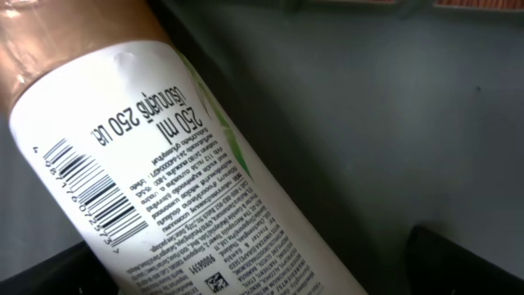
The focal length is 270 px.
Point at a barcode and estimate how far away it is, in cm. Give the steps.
Position in the image: (104, 201)
Opposite edges: (58, 142), (129, 237)
Size in pixels = √((129 - 58)² + (237 - 142)²) = 119 px
Real size ≈ 2.8 cm
Depth = focal length · real size / size in pixels = 270 · 2.8 / 119 = 6.4 cm
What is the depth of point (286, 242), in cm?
6.5
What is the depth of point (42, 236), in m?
0.107
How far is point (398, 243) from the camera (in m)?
0.096
